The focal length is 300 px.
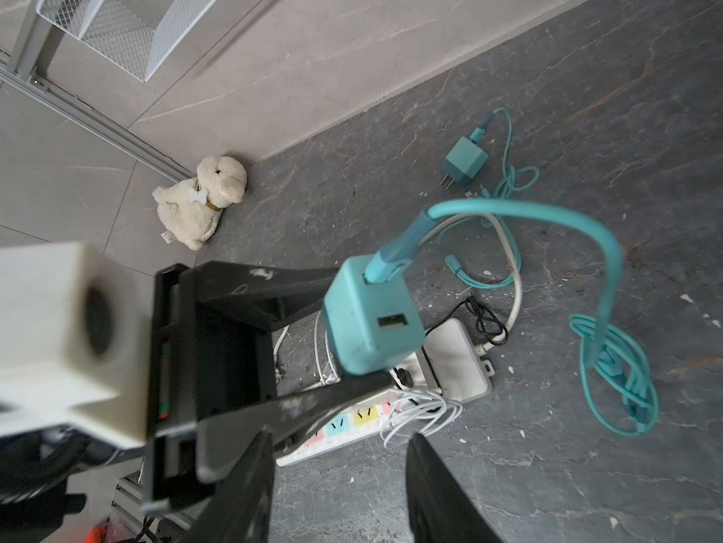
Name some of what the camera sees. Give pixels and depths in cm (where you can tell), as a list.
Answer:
- teal cable (605,291)
- plug (371,319): 11.4 cm

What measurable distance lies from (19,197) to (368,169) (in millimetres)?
706

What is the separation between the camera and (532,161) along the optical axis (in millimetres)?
391

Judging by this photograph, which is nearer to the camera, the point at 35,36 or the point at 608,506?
the point at 608,506

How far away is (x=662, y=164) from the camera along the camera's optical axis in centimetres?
32.3

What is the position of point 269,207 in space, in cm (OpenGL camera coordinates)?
(-20.7, 13.3, -66.4)

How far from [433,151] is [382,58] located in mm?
199

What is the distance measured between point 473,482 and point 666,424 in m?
0.167

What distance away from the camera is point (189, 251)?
847 mm

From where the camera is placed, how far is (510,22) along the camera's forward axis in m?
0.471

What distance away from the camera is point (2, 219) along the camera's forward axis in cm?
54.1

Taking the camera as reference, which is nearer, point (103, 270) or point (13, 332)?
point (13, 332)

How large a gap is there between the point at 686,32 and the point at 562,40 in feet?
0.383

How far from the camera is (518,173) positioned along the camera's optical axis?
0.395m

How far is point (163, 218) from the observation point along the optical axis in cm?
69.1

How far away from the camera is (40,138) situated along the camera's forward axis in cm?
60.2

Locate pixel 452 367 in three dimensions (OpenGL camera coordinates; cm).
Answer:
(9.6, -9.7, -33.6)

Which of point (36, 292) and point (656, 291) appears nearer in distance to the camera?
point (36, 292)
